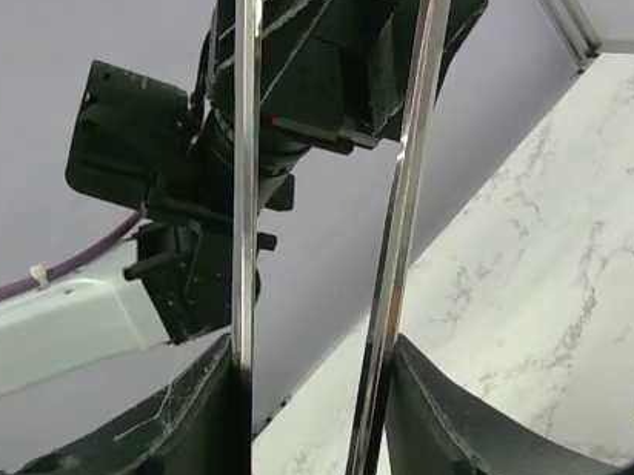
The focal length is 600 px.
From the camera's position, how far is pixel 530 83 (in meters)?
0.85

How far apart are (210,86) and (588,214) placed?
50.6cm

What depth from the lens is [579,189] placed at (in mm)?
662

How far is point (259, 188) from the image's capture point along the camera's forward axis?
1.129 ft

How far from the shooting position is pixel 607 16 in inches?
30.51

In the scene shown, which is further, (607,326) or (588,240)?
(588,240)

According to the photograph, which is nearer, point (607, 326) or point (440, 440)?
point (440, 440)

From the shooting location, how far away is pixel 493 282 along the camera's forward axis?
0.66 meters

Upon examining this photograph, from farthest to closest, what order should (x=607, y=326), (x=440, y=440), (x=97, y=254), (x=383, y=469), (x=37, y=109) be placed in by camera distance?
1. (x=37, y=109)
2. (x=383, y=469)
3. (x=607, y=326)
4. (x=97, y=254)
5. (x=440, y=440)

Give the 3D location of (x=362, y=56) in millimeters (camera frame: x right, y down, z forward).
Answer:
(21, -84, 283)

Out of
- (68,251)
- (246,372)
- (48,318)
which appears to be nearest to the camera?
(246,372)

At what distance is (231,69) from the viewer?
0.780ft

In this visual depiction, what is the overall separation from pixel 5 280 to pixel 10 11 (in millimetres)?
290

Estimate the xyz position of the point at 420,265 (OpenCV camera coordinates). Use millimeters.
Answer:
(133, 36, 768)

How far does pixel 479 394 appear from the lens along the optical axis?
0.58m

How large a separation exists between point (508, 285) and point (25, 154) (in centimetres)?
54.0

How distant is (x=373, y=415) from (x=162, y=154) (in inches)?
9.02

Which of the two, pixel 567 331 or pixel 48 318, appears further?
pixel 567 331

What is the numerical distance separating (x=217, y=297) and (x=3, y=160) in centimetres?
42.0

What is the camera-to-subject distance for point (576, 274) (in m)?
0.59

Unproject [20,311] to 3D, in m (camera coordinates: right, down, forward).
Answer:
(-0.171, 0.043, 0.344)

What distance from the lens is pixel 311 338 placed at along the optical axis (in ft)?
2.80

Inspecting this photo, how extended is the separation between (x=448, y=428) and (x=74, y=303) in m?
0.31
